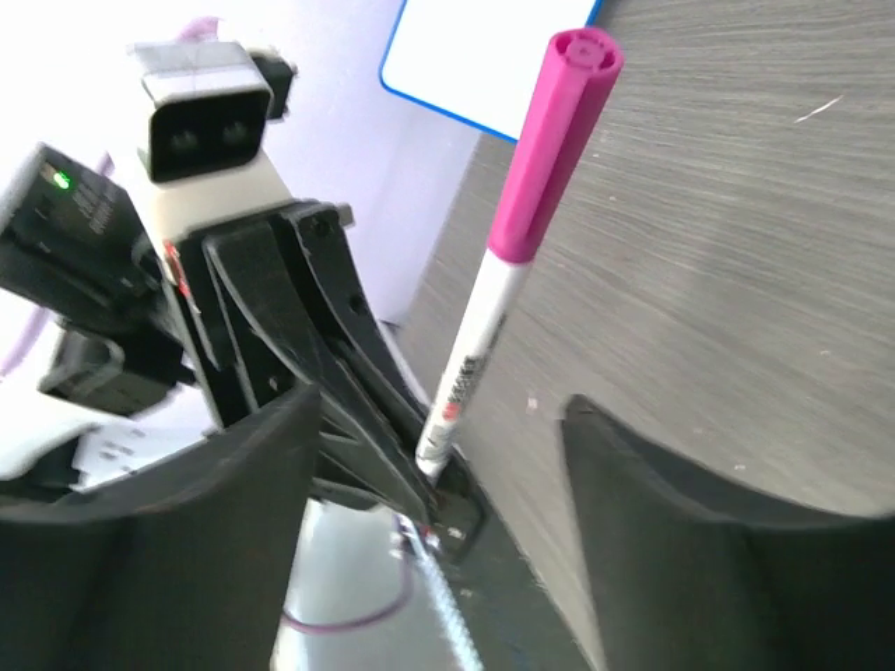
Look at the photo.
Compute the depth of the pink-capped marker at (582, 62) in camera coordinates. Answer in a sentence.
=> From where the picture was taken, the pink-capped marker at (582, 62) is about 8.4 cm away.
In this wrist-cam shot, is the pink-capped marker at (582, 62) on the left or the right side of the fingers? Answer in a sentence.
=> The side of the gripper that the pink-capped marker at (582, 62) is on is the right.
